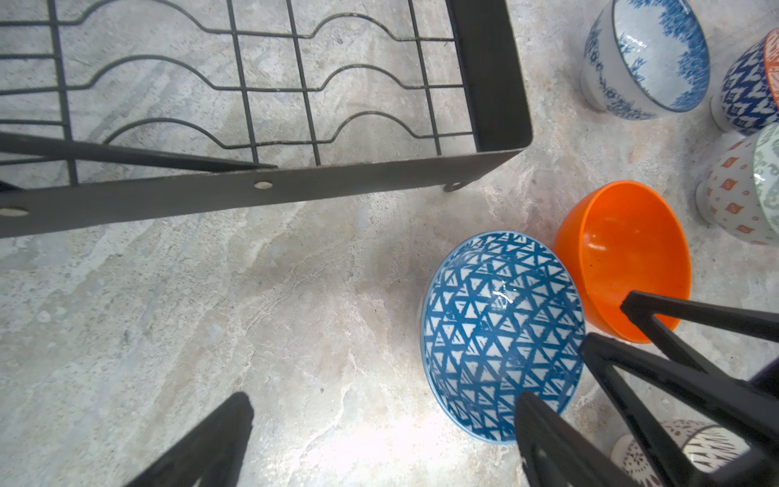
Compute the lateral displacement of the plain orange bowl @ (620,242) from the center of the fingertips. Approximately 21.5 centimetres to the right.
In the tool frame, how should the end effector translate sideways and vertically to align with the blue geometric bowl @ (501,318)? Shift 9.5 centimetres to the right and 5.3 centimetres down.
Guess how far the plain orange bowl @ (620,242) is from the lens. The depth is 24.3 centimetres.
